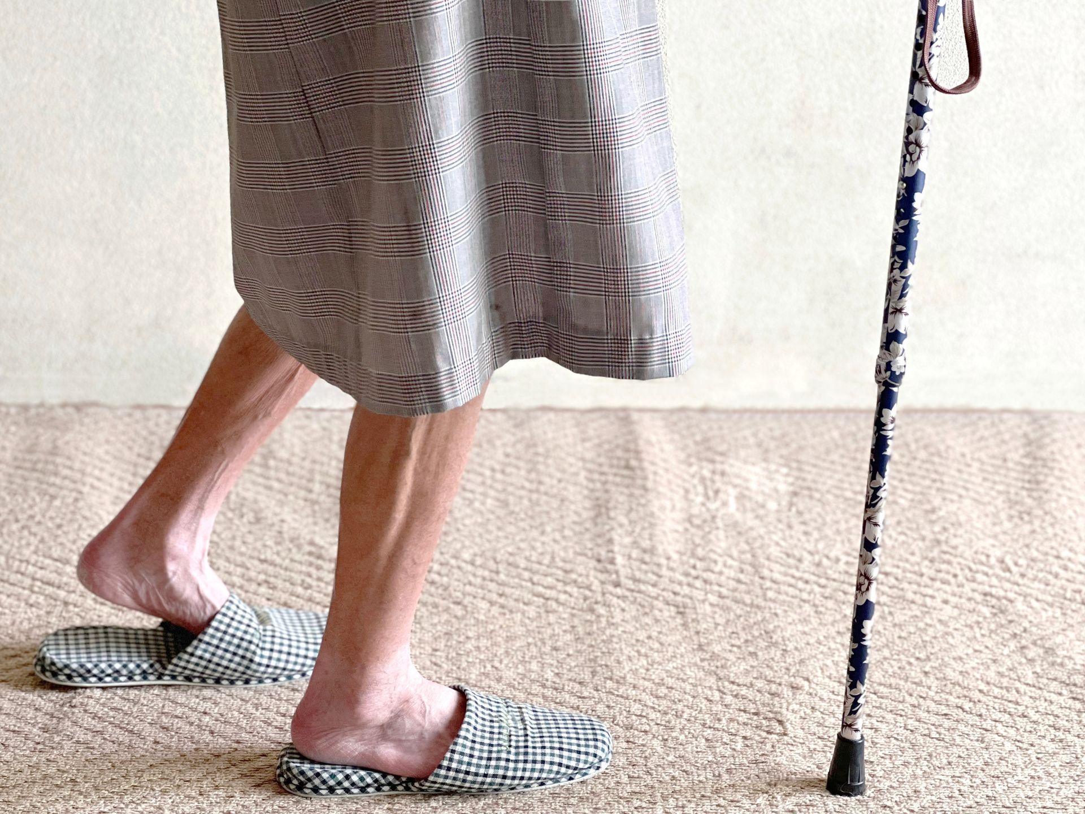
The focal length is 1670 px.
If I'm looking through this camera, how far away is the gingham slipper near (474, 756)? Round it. 4 feet
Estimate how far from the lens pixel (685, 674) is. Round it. 5 feet
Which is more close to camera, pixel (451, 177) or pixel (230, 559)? Pixel (451, 177)
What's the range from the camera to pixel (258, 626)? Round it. 5 feet
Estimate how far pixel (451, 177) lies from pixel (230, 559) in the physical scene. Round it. 2 feet
